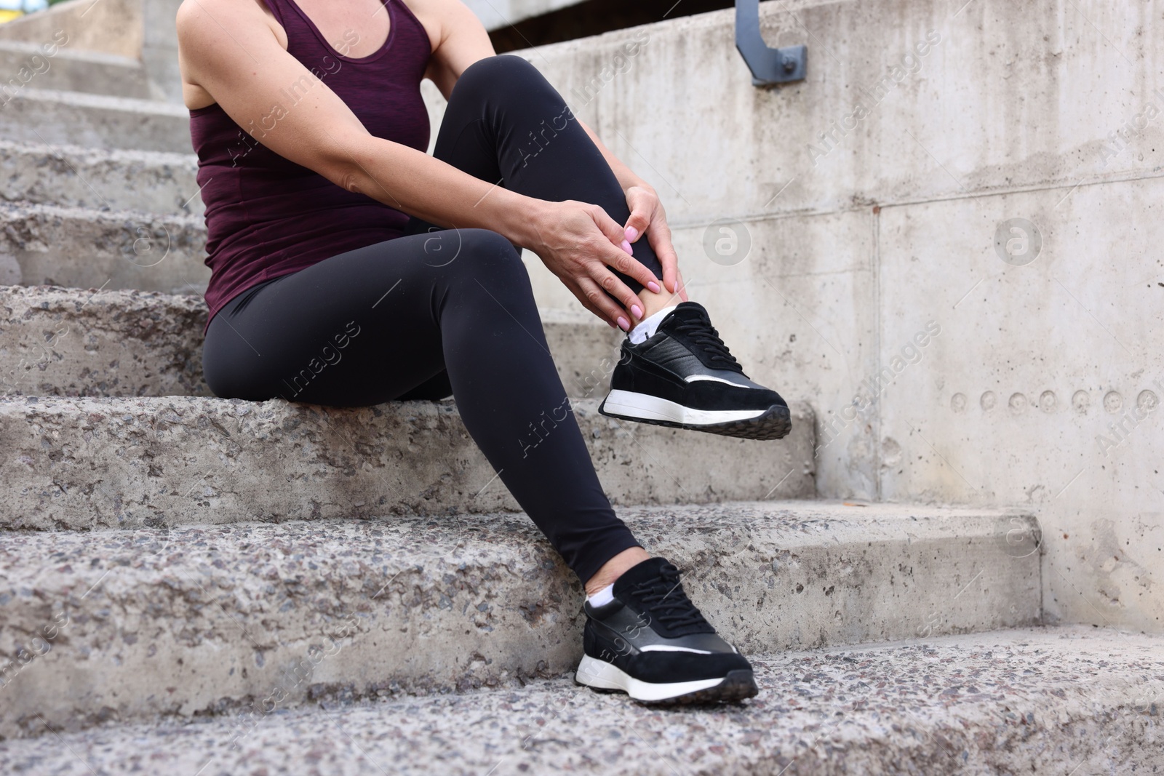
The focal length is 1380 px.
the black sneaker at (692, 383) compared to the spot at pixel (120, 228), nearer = the black sneaker at (692, 383)
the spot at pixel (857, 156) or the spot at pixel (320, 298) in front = the spot at pixel (320, 298)
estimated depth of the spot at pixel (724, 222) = 279cm
